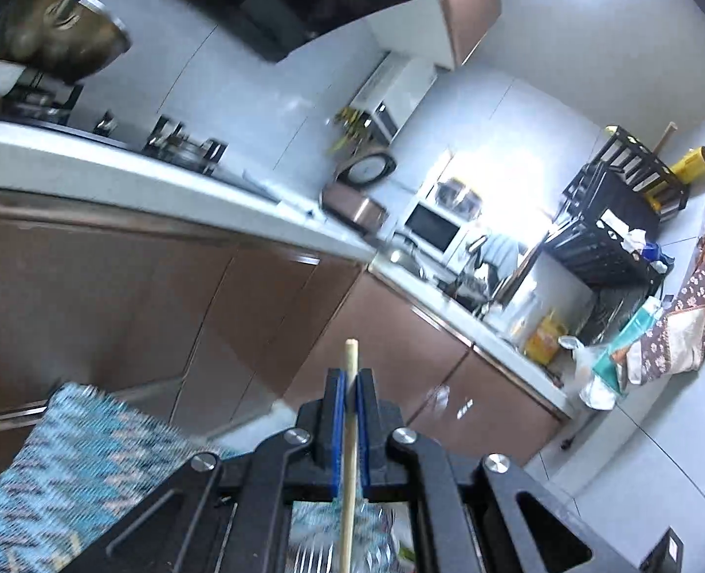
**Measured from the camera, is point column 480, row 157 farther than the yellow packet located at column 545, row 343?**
yep

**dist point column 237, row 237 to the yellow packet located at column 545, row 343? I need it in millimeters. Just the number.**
1359

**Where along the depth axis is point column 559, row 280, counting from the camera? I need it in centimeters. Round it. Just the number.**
125

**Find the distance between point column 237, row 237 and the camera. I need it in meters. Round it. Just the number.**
0.47

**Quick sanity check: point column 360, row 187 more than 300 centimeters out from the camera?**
nope

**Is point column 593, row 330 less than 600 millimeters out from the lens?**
nope

